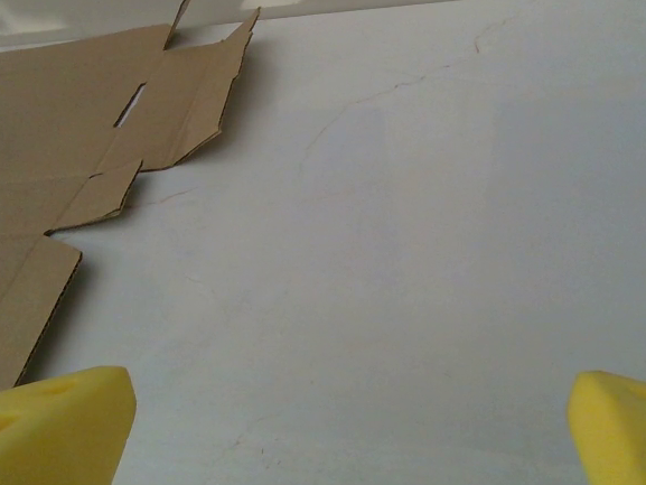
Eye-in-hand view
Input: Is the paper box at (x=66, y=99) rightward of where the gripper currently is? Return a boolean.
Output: false
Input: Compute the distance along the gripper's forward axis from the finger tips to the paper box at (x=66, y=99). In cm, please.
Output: 30.7 centimetres
